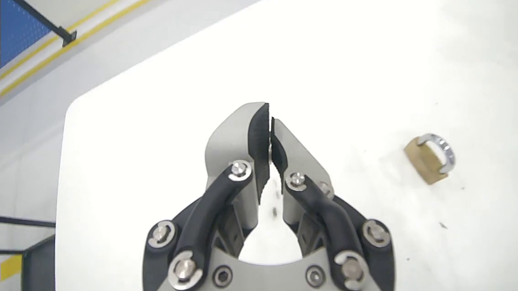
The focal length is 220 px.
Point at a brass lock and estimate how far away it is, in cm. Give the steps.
Pixel: (423, 158)
Edges: (418, 137), (446, 177)
Apparent size = sqrt((446 - 418)**2 + (177 - 137)**2) = 49 px
Physical size ~ 4.5 cm
Depth = focal length * physical size / apparent size = 220 * 4.5 / 49 = 20.2 cm
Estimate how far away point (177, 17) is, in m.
1.508
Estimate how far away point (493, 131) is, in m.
0.234
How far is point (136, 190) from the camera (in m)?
0.303
